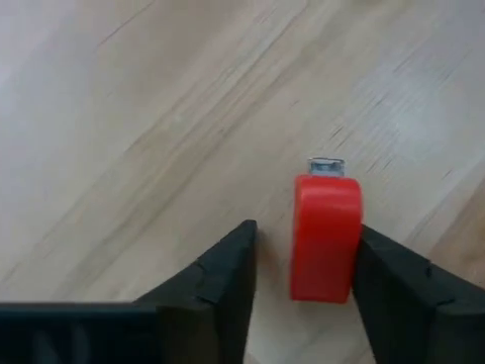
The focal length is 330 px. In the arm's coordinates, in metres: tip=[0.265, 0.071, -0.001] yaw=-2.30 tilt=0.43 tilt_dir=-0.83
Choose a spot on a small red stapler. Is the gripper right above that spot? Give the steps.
Small red stapler: at (326, 238)
Spot straight below the gripper: (301, 242)
Gap right in the image ≈ 0.004 m
Gap up in the image ≈ 0.003 m
Image right, in the arm's axes = (cos(yaw), sin(yaw)) = (cos(-2.30), sin(-2.30)) = (-0.666, -0.746)
Image up, in the arm's axes = (-sin(yaw), cos(yaw)) = (0.746, -0.666)
Move = gap right × image right + gap up × image up = 0.004 × (-0.666, -0.746) + 0.003 × (0.746, -0.666) = (0.000, -0.005) m
New position = tip + move = (0.265, 0.071) + (0.000, -0.005) = (0.265, 0.066) m
Length of the move = √(0.000² + (-0.005)²) = 0.005 m
Lined up (within 0.02 m)? 0.005 < 0.02, so yes
